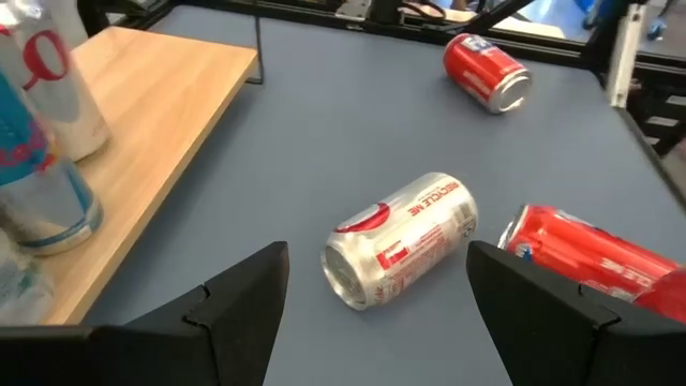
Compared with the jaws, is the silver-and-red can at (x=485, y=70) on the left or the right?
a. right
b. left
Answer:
a
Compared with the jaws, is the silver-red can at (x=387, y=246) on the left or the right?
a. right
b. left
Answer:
a
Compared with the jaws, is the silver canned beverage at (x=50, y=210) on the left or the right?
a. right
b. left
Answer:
b
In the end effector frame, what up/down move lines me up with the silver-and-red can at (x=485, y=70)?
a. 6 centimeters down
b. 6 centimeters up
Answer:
b
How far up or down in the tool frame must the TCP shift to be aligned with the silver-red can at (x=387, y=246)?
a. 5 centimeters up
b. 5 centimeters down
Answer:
b
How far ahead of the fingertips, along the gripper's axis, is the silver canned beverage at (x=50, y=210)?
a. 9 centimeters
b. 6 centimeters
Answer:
a
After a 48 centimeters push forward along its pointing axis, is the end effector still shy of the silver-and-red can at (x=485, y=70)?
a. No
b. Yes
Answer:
a
